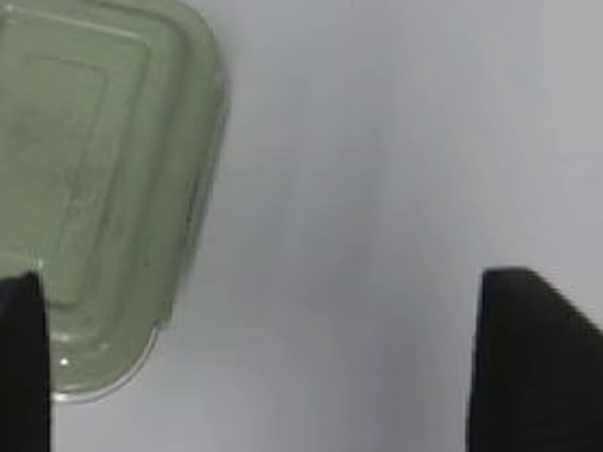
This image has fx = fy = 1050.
How far into the scene is the lunch box located at (31,175), counting from the camera in cm? Leave out the unit. 34.1
How far into the scene is the spot at (156,173), counting from the camera in cm? Leave out the unit. 34.6
How far into the scene is the spot at (455,291), counting from the camera in cm? Leave out the unit. 41.4
How far into the scene is the spot at (123,48), counting from the camera in cm? Leave out the unit. 35.8
How far into the scene is the spot at (175,259), counting from the camera in cm? Leave out the unit. 34.5
How far into the scene is the spot at (110,311), counting from the camera in cm? Leave out the unit. 33.1
What's the camera's distance to the spot at (205,41) in cm? Leave out the unit. 36.7
The spot at (242,313) — depth in cm? Leave out the unit. 40.0
